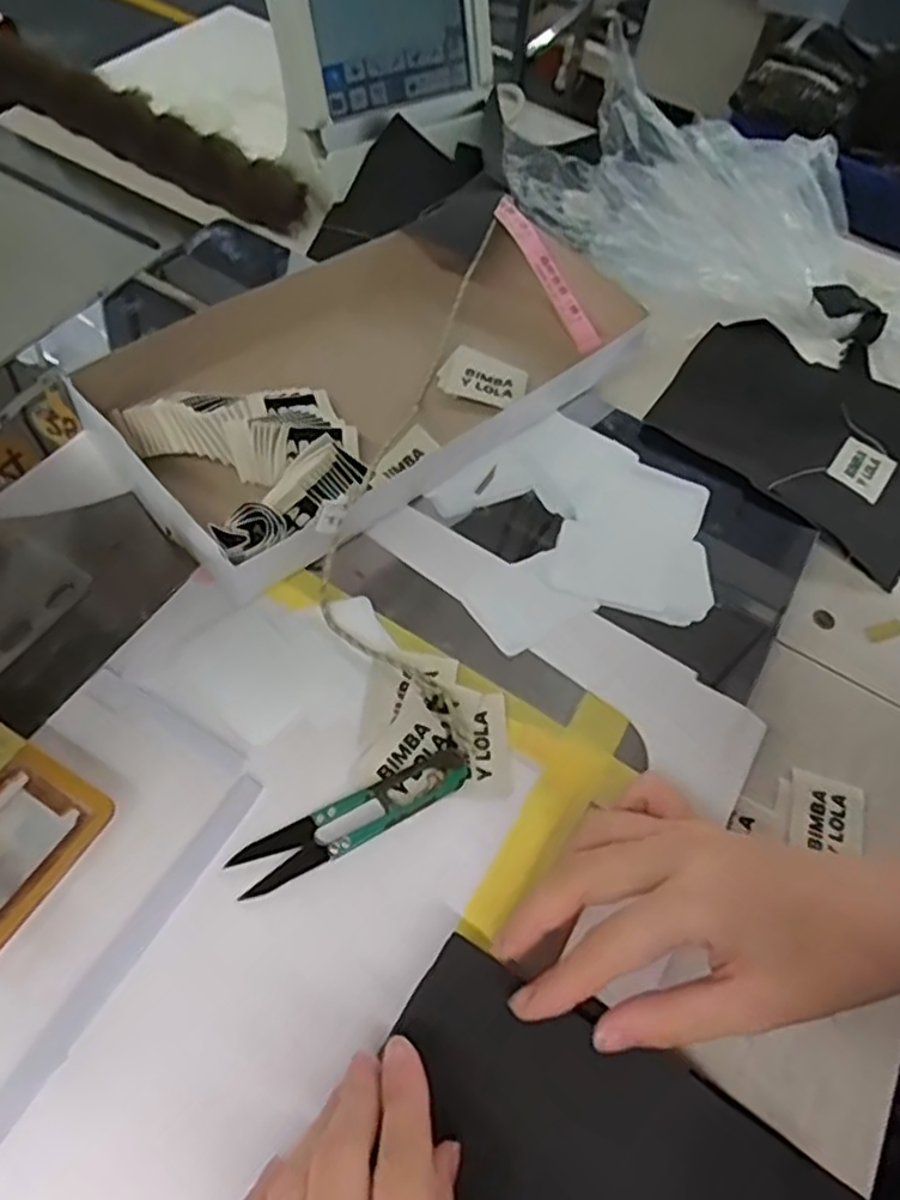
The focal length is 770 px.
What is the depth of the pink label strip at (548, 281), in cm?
51.6
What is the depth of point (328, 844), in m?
0.324
